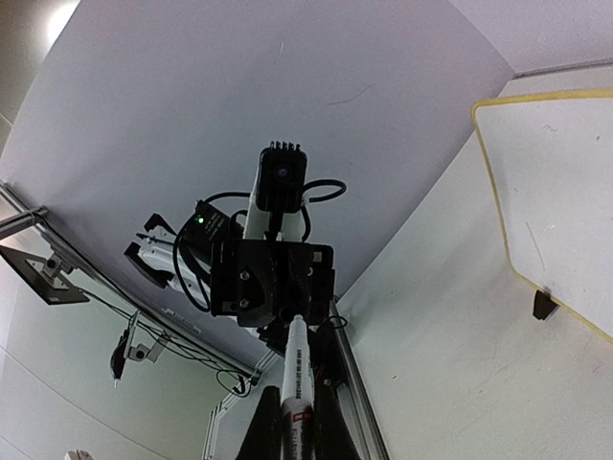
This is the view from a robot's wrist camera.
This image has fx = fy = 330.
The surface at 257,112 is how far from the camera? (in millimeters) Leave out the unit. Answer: 669
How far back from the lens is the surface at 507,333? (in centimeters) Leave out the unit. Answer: 32.5
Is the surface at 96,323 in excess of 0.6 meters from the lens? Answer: Yep
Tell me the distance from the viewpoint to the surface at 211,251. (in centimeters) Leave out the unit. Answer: 33.0
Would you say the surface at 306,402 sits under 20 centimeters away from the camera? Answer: Yep
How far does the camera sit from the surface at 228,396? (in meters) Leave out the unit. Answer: 0.907
